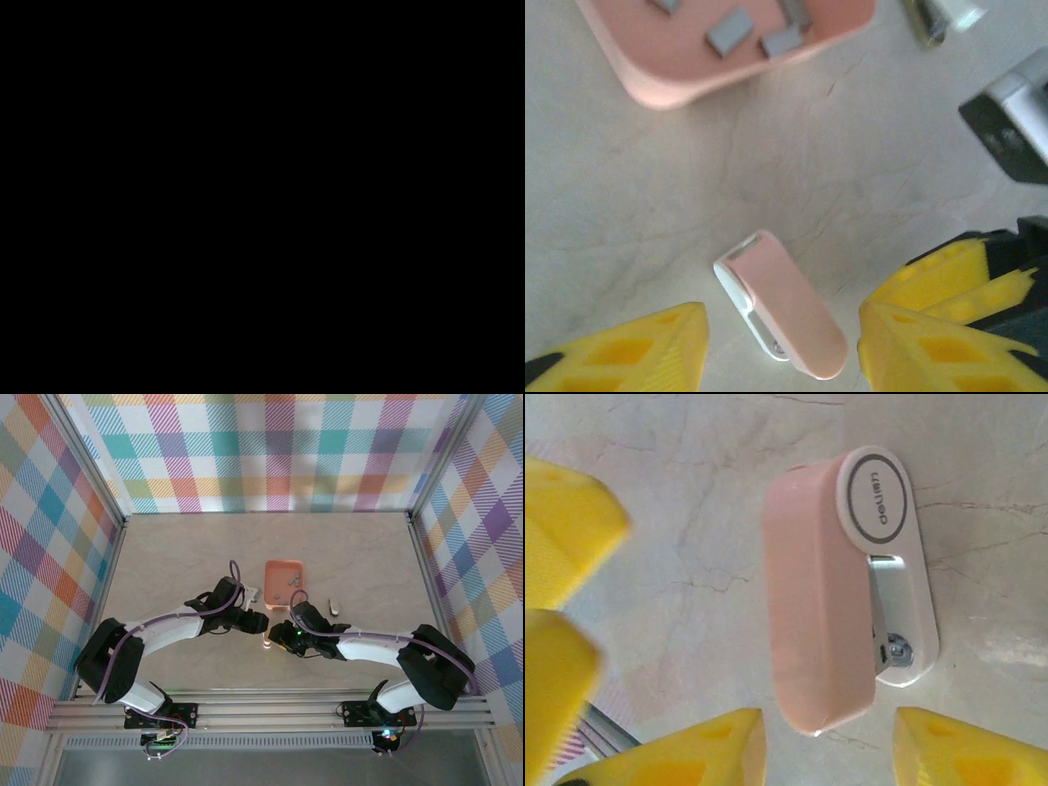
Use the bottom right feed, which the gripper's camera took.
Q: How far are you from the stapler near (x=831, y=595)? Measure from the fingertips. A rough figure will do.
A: About 3 cm.
